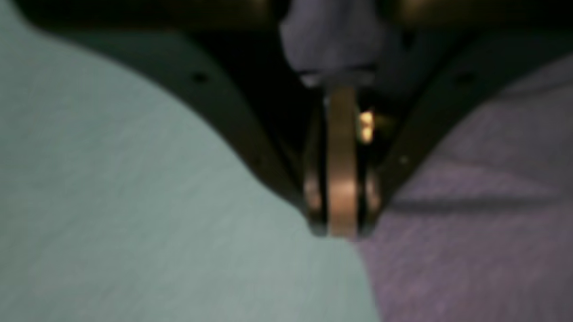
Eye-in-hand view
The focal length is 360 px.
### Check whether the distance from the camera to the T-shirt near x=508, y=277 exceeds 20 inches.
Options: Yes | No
No

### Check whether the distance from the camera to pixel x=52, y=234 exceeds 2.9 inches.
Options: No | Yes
Yes

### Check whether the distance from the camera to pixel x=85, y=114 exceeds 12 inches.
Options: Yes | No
No

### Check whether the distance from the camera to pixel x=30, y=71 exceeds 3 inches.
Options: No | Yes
Yes

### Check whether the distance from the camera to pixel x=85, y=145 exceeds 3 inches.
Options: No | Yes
Yes

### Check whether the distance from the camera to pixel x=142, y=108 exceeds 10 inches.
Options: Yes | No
No

